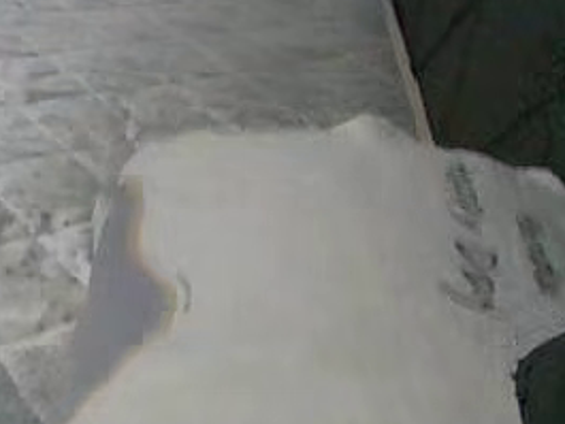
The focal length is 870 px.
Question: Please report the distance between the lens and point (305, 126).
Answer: around 93.2 centimeters

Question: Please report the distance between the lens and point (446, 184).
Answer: around 51.1 centimeters

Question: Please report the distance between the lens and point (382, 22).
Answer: around 124.4 centimeters

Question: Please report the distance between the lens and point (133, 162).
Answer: around 59.6 centimeters

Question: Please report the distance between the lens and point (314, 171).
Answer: around 51.3 centimeters

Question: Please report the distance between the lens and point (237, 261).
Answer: around 42.6 centimeters

